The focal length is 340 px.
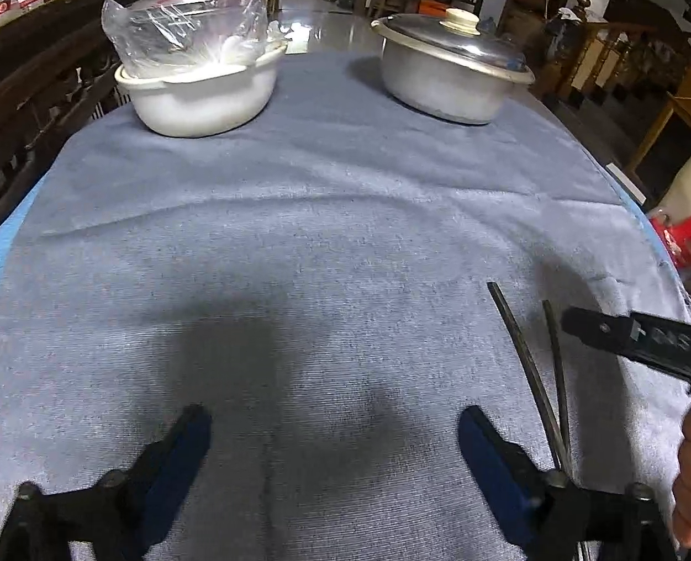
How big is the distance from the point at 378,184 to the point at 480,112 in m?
0.21

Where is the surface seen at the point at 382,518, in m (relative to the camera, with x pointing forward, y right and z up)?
(0.145, 0.021, -0.124)

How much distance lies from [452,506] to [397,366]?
91mm

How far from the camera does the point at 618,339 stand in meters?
0.15

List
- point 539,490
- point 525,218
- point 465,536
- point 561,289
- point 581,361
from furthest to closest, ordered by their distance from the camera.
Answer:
1. point 525,218
2. point 561,289
3. point 581,361
4. point 465,536
5. point 539,490

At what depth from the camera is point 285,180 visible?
274 mm

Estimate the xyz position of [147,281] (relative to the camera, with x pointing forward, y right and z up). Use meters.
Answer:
(0.204, -0.135, 0.002)

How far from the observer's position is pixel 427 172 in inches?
12.11

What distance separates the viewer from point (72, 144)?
288mm

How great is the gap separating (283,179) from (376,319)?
0.479ft

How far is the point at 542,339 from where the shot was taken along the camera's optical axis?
221 millimetres

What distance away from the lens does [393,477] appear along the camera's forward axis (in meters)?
0.16

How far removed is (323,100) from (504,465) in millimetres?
403

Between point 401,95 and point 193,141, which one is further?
point 401,95

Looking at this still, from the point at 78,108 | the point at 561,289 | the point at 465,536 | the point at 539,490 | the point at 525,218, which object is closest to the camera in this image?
the point at 539,490

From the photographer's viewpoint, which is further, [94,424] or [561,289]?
[561,289]

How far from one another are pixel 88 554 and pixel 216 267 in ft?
0.68

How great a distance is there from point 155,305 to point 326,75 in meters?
0.39

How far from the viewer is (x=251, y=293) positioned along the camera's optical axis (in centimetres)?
21.0

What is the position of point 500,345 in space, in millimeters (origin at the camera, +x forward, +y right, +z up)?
(213, 107, -43)

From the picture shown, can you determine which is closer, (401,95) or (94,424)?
(94,424)

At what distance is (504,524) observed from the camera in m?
0.07

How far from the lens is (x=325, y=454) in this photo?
0.16m
